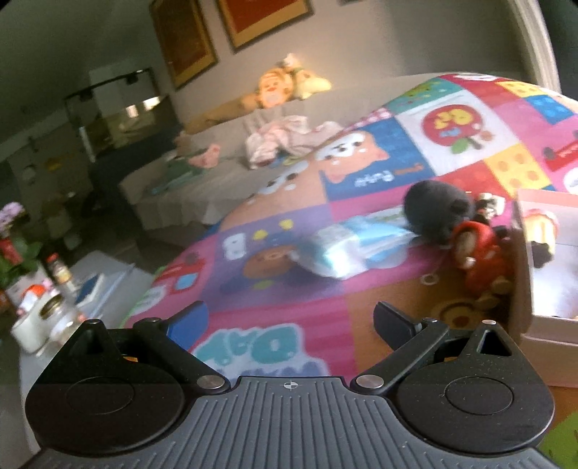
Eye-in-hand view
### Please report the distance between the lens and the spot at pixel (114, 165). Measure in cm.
184.5

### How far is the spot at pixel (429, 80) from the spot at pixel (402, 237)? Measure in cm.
53.6

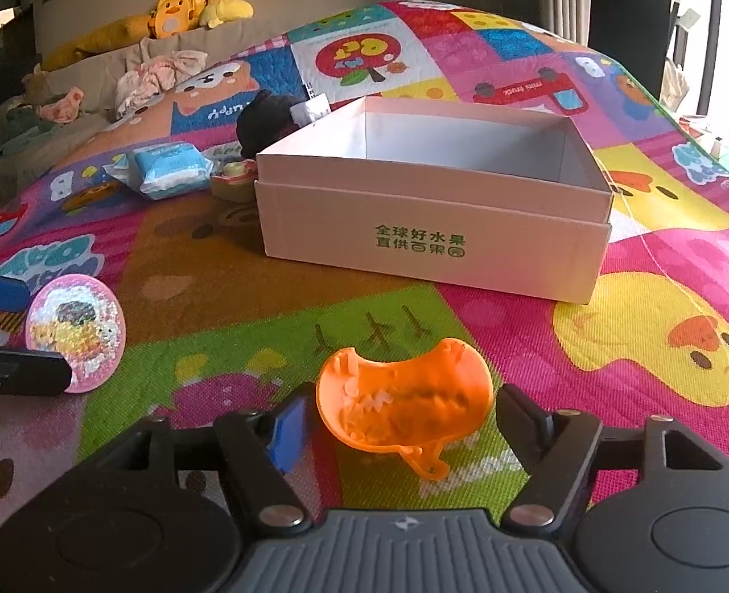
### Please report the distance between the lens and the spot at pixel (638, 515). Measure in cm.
4.8

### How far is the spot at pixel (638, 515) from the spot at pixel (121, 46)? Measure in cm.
206.4

